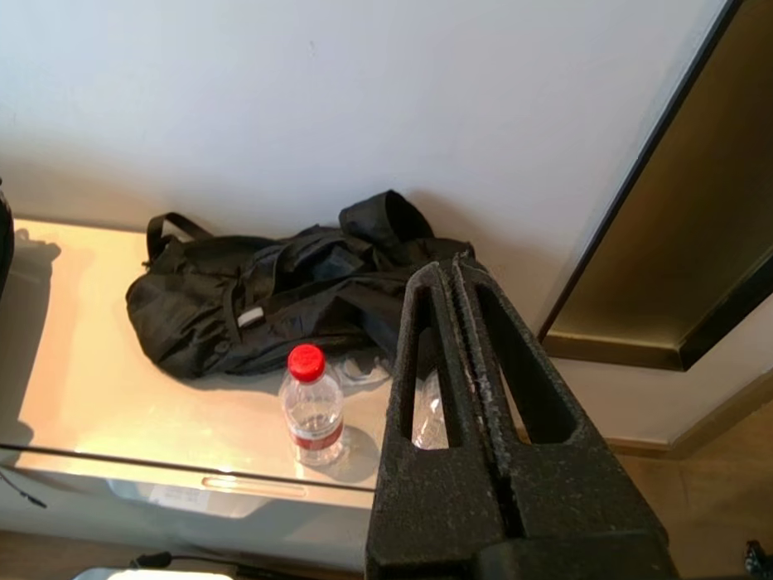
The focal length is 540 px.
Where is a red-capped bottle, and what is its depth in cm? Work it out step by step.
Pixel: (311, 403)
Opposite edges: (285, 412), (344, 396)
Span in pixels = √((344 − 285)² + (412 − 396)²) = 61 px
Real span ≈ 5.9 cm
Distance = focal length × real span ÷ span in pixels = 540 × 5.9 ÷ 61 = 52.2 cm
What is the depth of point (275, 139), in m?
0.641
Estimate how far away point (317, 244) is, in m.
0.650
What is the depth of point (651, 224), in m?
0.722
